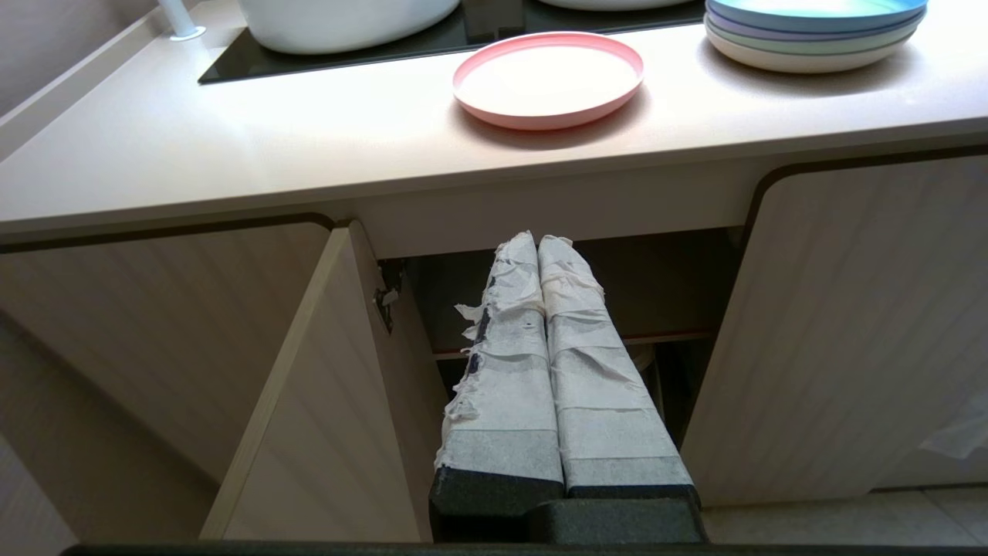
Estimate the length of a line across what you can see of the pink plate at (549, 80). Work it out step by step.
Physical size ≈ 19.8 cm
Edges: (454, 87), (642, 74)
Apparent size = √((642 − 454)² + (87 − 74)²) = 188 px
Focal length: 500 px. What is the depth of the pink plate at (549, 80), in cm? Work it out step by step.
Depth = focal length × physical size / apparent size = 500 × 19.8 / 188 = 52.7 cm
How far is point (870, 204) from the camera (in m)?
0.477
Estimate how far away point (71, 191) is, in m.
0.510
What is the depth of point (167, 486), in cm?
84.0
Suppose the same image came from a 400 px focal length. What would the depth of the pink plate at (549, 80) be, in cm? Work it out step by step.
Depth = focal length × physical size / apparent size = 400 × 19.8 / 188 = 42.1 cm
